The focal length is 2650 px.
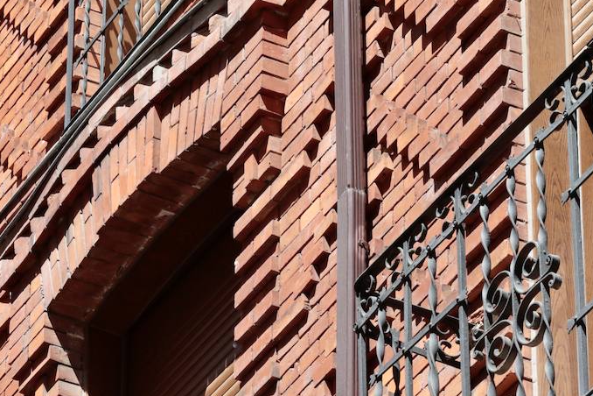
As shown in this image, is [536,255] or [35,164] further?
[35,164]

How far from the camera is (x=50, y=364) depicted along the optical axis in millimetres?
12068

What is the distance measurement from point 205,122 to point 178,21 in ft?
2.02

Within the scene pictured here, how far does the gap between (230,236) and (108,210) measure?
2.00 feet

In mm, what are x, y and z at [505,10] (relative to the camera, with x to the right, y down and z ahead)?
(768, -690, 9777)

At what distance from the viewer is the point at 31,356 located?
480 inches

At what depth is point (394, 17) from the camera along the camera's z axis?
10.4m

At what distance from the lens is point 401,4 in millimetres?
10366

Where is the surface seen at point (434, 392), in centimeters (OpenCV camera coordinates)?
(43, 61, 826)

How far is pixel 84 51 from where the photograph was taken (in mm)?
12721

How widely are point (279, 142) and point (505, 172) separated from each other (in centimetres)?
239

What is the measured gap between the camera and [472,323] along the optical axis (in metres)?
8.58

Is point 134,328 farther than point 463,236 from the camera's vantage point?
Yes

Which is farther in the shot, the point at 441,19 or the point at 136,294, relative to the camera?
the point at 136,294

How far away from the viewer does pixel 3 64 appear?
1376 cm

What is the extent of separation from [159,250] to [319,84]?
1.61 metres

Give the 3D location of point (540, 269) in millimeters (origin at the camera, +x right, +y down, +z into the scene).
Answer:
(753, 220, 8162)

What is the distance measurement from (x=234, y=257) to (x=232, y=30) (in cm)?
98

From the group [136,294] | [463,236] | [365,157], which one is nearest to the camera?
[463,236]

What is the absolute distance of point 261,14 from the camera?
36.6 feet

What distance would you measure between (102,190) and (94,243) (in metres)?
0.25

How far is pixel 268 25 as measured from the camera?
36.6 feet

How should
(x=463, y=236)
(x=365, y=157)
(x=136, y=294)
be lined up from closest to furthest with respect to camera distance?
(x=463, y=236) < (x=365, y=157) < (x=136, y=294)
